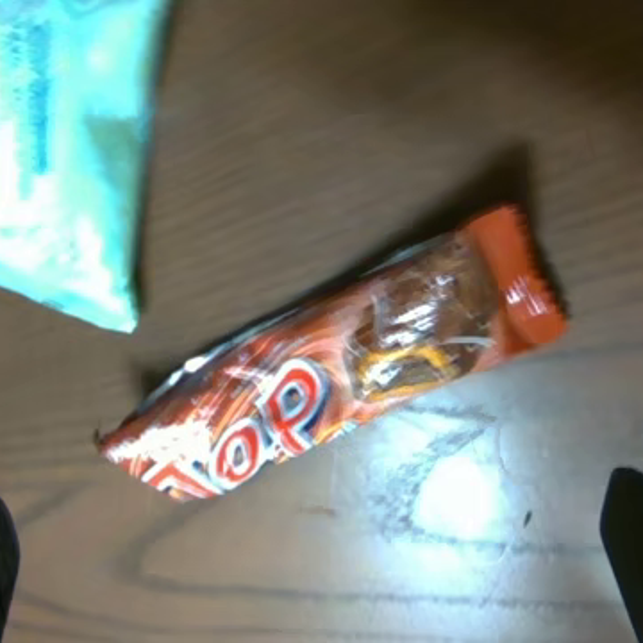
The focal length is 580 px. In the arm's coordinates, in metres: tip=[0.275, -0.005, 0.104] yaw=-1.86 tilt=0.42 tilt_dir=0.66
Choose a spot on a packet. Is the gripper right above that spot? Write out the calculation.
Packet: pixel (450, 309)
Going straight down, the gripper lands at: (394, 383)
Error right in the picture: about 0.015 m
Error up in the picture: about 0.024 m
Picture right, in the arm's axes = (cos(yaw), sin(yaw)) = (cos(-1.86), sin(-1.86)) = (-0.285, -0.958)
Picture up, in the arm's axes = (-sin(yaw), cos(yaw)) = (0.958, -0.285)
Move = error right * picture right + error up * picture up = 0.015 * (-0.285, -0.958) + 0.024 * (0.958, -0.285) = (0.019, -0.021) m
New position = tip + move = (0.275, -0.005) + (0.019, -0.021) = (0.294, -0.026) m
Length of the move = sqrt(0.019^2 + (-0.021)^2) = 0.028 m
Lined up (within 0.02 m)? 0.028 >= 0.02, so no
